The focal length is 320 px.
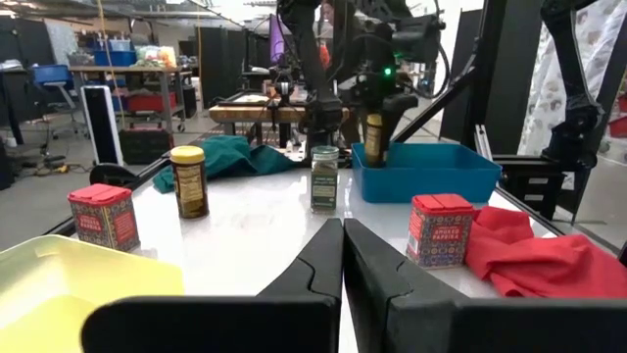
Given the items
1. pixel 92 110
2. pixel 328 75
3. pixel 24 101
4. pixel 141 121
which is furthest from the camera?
pixel 141 121

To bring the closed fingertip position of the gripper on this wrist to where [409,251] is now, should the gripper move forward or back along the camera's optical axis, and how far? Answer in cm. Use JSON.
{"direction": "forward", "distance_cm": 31.3}

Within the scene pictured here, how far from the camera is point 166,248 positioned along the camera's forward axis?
0.445 m

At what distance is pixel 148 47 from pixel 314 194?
14.894 feet

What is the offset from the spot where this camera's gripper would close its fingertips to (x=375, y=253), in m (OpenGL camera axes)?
(0.004, 0.001, 0.033)

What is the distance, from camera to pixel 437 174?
0.572 m

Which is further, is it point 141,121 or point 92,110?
point 141,121

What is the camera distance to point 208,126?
4.927 m

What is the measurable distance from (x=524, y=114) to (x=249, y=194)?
138.65 inches

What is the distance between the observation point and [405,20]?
535 mm

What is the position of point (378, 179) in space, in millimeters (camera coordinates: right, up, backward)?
(114, -1, -574)

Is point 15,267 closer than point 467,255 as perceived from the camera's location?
Yes

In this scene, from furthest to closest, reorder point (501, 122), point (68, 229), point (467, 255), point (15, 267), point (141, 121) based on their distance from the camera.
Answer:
point (141, 121) > point (501, 122) > point (68, 229) > point (467, 255) > point (15, 267)

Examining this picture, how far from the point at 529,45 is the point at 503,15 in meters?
3.116

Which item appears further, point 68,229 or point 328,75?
point 328,75

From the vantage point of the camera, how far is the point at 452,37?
14.005ft

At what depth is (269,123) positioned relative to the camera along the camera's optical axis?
196.7 cm

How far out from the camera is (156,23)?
4480 mm

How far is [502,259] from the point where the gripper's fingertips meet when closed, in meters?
0.345

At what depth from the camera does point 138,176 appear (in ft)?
2.139

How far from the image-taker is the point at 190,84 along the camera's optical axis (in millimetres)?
5227

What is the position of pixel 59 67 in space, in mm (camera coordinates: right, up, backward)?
(-3253, 1424, -3982)

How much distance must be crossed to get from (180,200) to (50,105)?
4.962 metres

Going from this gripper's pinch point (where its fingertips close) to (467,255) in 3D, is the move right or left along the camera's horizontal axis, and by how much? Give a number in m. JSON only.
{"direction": "right", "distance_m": 0.186}

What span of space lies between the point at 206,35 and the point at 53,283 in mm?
4888

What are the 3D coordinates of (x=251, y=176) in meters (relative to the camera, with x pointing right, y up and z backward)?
(-0.145, 0.008, -0.717)

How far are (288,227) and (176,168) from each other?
197mm
